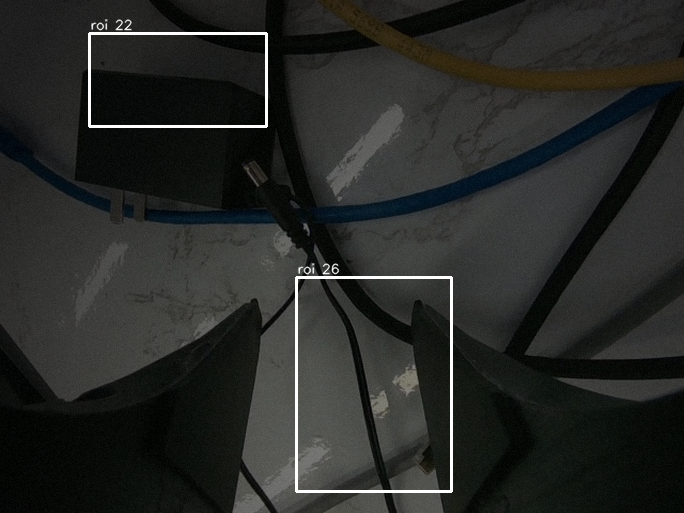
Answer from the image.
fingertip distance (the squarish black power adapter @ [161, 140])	9cm
